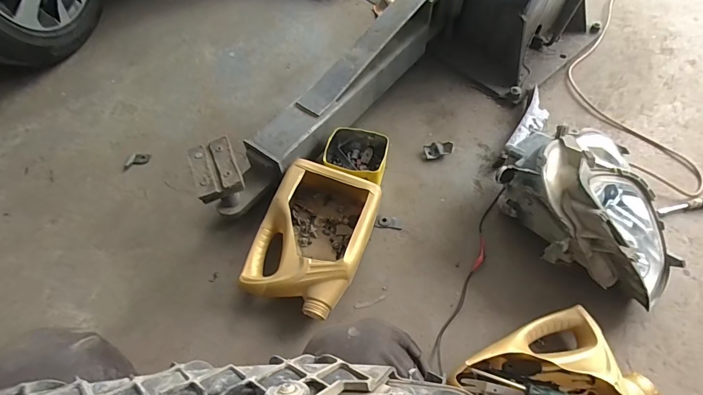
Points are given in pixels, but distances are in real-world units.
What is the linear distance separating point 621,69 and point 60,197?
5.066 ft

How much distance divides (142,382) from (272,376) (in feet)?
0.291

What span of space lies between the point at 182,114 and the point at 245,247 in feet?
1.532

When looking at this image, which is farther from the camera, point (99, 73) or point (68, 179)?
point (99, 73)

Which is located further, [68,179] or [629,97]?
[629,97]

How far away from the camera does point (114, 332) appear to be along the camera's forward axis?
70.4 centimetres

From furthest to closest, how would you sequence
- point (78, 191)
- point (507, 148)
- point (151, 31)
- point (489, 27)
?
point (151, 31), point (489, 27), point (78, 191), point (507, 148)

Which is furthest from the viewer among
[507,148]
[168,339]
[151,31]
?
[151,31]

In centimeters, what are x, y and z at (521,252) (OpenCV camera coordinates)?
(34.8, 11.3, 78.5)

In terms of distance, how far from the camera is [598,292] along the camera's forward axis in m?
0.727

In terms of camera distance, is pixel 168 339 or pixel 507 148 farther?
pixel 507 148

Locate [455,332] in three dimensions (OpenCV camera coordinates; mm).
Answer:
(195, 252, 715)

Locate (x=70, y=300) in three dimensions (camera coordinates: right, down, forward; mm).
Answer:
(-535, 198, 730)

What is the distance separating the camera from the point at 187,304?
0.737 metres

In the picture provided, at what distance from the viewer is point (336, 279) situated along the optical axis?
2.286 ft

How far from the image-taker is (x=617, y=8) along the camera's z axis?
1320 millimetres

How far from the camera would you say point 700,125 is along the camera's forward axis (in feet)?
3.354

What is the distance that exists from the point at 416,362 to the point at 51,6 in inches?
51.32

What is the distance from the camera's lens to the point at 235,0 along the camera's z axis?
1.341 metres

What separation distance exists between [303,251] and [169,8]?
103.5 centimetres

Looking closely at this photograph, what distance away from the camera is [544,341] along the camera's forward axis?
69.6cm

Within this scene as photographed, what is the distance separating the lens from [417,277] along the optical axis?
0.785 metres

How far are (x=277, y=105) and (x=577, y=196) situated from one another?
2.533 feet
